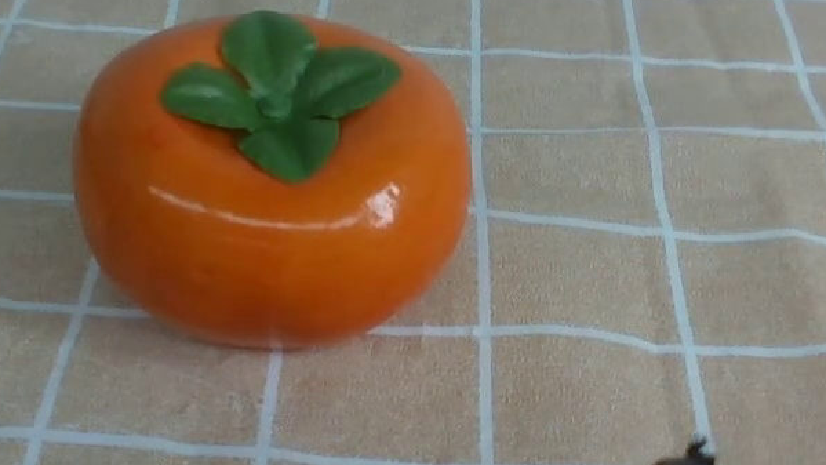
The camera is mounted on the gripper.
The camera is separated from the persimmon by 26.2 cm.
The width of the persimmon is 8.7 cm.
